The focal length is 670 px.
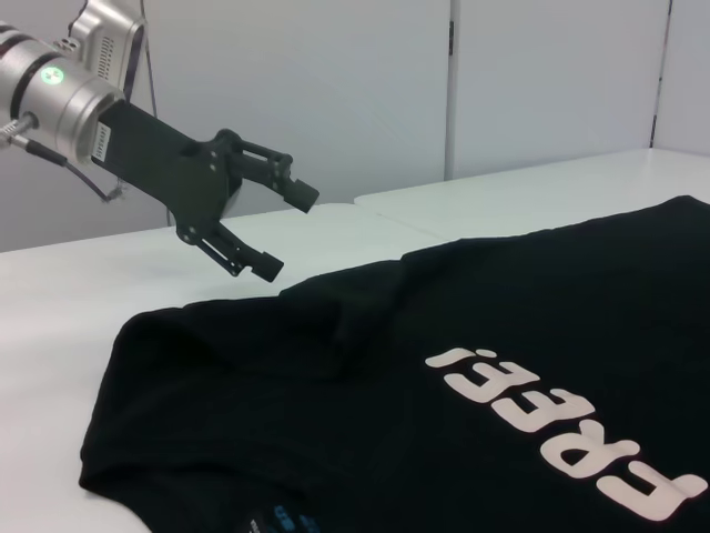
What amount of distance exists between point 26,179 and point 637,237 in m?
0.709

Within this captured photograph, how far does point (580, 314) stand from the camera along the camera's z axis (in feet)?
1.661

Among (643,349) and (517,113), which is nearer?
(643,349)

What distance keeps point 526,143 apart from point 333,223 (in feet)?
1.384

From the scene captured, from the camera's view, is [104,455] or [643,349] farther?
[643,349]

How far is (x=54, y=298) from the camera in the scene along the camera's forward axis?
1.849 feet

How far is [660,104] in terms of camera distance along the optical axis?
110.6 centimetres

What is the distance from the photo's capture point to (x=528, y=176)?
986mm

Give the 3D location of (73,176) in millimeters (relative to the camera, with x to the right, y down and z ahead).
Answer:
(-362, -115, 854)

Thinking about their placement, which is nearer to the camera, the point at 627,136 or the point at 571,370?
the point at 571,370

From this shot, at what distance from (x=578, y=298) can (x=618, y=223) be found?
0.225 meters

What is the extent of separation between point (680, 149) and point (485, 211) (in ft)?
1.597

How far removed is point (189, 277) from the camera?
60.7 centimetres

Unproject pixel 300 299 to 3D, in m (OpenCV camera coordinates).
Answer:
(-0.043, 0.022, 0.474)

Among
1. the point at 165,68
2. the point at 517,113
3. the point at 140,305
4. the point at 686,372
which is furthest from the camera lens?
the point at 517,113

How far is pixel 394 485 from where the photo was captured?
1.053 feet

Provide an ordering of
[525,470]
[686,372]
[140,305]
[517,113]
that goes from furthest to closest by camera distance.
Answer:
1. [517,113]
2. [140,305]
3. [686,372]
4. [525,470]

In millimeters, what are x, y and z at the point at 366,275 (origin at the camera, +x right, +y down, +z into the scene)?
(4, 7, 552)

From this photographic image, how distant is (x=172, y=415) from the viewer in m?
0.374

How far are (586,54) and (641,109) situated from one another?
15.3cm

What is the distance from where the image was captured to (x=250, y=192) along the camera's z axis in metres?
0.927

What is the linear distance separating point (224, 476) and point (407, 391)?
123 mm

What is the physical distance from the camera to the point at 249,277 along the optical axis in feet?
1.976
